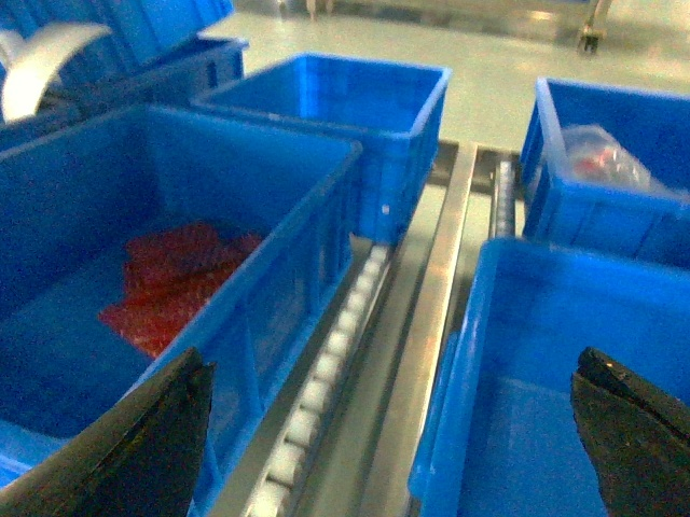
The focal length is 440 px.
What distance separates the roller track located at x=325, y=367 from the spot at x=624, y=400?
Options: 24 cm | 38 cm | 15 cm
38 cm
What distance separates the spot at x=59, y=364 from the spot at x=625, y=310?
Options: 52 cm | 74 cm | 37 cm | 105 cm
52 cm
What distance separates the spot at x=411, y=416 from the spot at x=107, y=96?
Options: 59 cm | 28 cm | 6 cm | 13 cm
59 cm
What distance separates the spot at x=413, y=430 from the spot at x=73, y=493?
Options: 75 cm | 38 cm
38 cm
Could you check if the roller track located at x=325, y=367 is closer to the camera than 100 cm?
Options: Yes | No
Yes
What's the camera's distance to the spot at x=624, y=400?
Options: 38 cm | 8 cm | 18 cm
8 cm
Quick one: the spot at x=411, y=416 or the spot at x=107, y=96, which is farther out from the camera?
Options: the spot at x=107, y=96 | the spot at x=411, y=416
the spot at x=107, y=96
